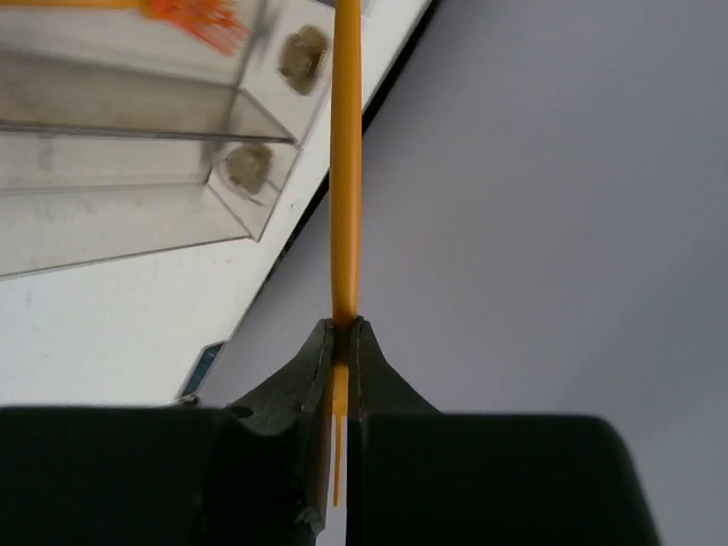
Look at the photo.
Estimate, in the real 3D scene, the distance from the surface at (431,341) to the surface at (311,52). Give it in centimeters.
27.1 cm

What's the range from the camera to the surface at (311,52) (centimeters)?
25.9 cm

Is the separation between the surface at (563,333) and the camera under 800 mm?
yes

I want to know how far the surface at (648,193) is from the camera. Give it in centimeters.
31.3 cm

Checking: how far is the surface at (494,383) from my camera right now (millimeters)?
394 mm

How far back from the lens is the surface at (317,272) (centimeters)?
49.7 cm

